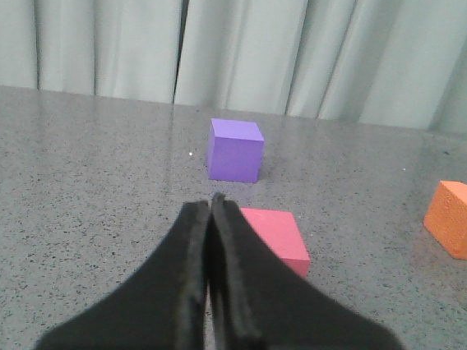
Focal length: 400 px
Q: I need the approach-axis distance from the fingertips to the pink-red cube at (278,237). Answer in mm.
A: approx. 173 millimetres
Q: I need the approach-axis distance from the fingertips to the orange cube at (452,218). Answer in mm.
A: approx. 270 millimetres
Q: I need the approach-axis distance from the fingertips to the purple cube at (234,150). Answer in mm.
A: approx. 358 millimetres
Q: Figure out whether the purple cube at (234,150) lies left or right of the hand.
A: right
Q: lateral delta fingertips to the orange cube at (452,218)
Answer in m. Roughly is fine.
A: right: 0.26 metres
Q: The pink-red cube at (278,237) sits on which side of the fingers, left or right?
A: right
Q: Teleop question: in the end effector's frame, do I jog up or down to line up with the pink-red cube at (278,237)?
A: down
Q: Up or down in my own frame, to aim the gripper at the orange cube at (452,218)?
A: down
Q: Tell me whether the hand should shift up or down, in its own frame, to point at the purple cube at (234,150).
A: down
